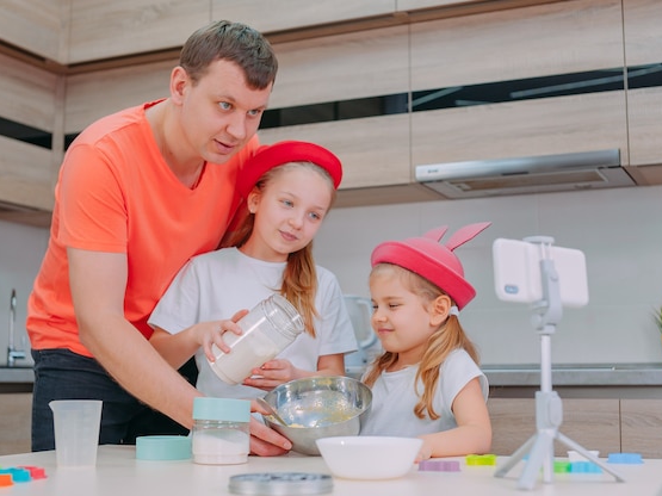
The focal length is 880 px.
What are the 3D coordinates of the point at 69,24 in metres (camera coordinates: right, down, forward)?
(-1.00, -0.86, 3.41)

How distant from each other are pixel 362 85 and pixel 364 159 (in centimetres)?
26

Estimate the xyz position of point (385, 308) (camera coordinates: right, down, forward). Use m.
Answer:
(0.11, 0.12, 1.73)

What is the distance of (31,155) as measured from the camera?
10.9 ft

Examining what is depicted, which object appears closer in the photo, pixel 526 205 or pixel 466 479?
pixel 466 479

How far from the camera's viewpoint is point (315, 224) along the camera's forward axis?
177 cm

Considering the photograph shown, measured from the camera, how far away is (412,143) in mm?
2913

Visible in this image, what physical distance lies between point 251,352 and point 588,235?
6.37 feet

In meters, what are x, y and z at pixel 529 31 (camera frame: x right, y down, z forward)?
(0.63, -0.68, 2.78)

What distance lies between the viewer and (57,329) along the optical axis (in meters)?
1.76

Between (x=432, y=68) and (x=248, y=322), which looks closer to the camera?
(x=248, y=322)

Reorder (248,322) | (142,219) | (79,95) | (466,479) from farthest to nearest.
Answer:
(79,95) > (142,219) > (248,322) > (466,479)

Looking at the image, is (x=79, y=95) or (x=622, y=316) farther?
(x=79, y=95)

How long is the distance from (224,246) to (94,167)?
0.39m

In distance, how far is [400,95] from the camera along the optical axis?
9.67 feet

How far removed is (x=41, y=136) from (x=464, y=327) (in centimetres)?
175

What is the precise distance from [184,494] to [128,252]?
873 mm

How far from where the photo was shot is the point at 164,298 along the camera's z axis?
5.65ft

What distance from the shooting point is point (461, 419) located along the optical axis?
4.88 ft

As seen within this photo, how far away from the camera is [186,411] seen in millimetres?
1341

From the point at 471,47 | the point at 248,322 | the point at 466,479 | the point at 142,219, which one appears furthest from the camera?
the point at 471,47

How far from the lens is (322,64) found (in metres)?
3.07

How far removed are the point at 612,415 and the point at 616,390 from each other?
0.23ft
